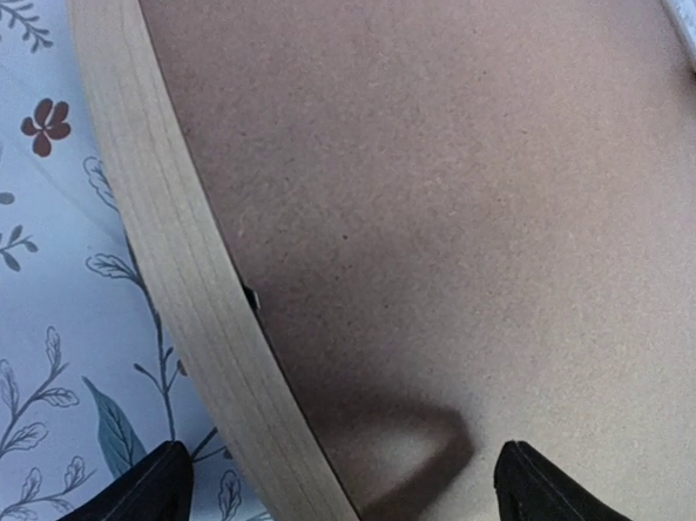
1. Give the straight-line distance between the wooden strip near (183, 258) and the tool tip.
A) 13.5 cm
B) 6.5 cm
B
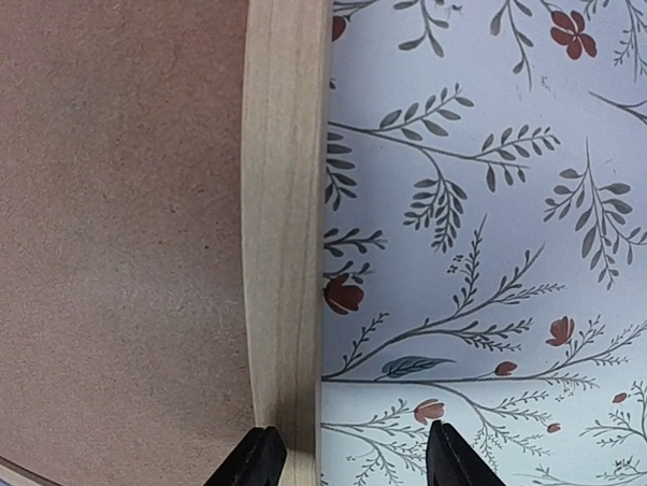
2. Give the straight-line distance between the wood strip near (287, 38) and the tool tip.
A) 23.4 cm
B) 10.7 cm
B
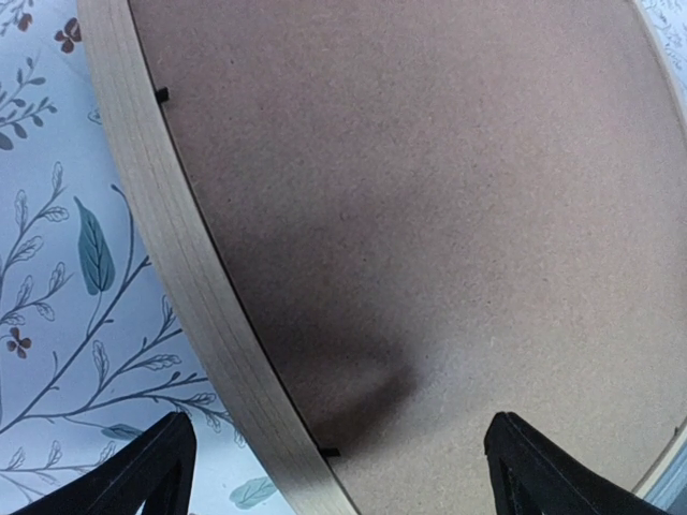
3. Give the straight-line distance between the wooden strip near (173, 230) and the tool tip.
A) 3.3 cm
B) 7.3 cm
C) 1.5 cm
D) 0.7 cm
B
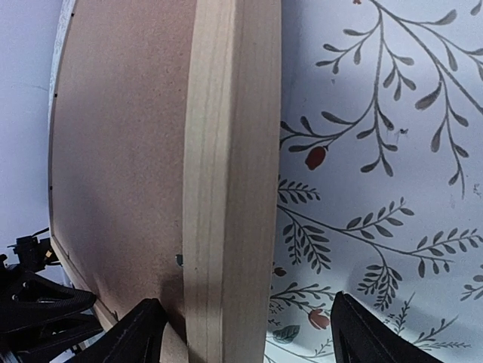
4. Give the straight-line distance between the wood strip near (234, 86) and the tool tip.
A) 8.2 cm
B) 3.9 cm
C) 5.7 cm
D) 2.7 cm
A
